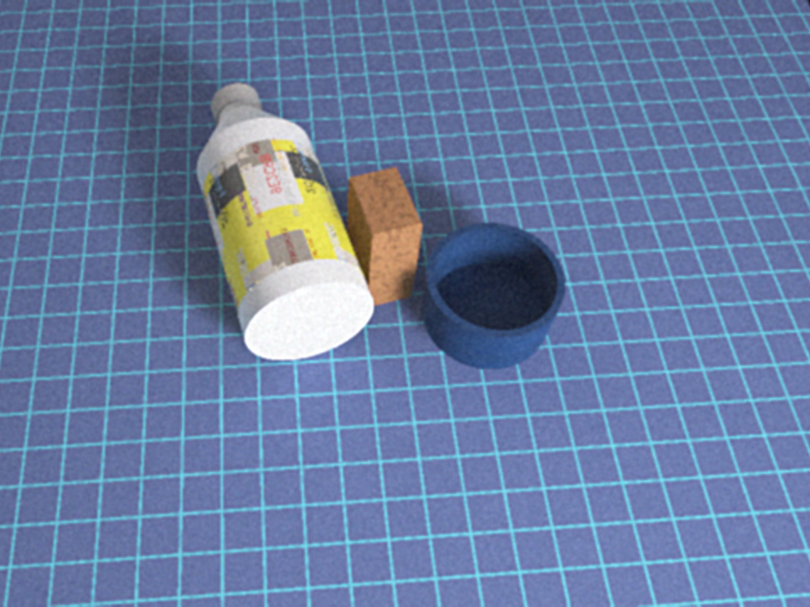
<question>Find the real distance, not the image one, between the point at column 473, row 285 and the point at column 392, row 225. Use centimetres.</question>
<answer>8.3 centimetres</answer>
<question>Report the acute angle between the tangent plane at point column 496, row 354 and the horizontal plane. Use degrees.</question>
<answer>88 degrees</answer>
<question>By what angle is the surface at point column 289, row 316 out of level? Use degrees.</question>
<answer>90 degrees</answer>
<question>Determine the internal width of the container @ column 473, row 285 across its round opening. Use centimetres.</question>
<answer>6.6 centimetres</answer>
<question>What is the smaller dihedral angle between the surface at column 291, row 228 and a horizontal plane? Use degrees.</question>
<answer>2 degrees</answer>
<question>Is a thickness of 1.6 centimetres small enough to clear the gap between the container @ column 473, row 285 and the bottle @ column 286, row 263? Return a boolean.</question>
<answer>true</answer>
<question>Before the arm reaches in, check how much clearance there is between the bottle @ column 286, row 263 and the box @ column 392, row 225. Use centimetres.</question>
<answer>0.5 centimetres</answer>
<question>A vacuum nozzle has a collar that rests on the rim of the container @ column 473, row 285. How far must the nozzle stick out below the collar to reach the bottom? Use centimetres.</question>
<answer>3.3 centimetres</answer>
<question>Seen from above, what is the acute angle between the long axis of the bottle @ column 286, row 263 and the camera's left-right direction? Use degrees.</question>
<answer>70 degrees</answer>
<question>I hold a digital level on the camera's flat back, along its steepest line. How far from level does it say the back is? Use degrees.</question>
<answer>33 degrees</answer>
